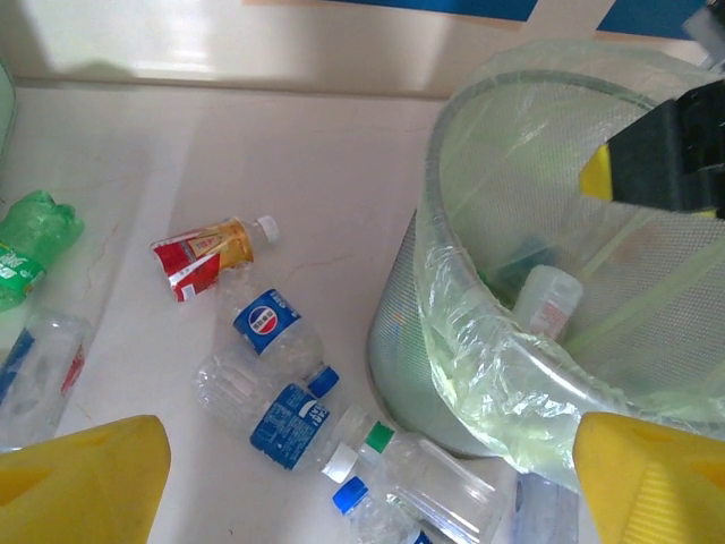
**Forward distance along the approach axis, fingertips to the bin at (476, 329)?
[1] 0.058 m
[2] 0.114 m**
2

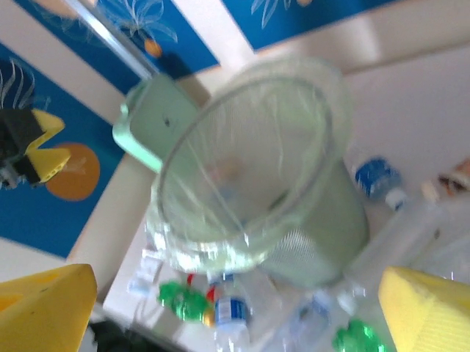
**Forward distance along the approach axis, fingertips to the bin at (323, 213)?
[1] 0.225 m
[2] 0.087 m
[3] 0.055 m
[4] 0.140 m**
1

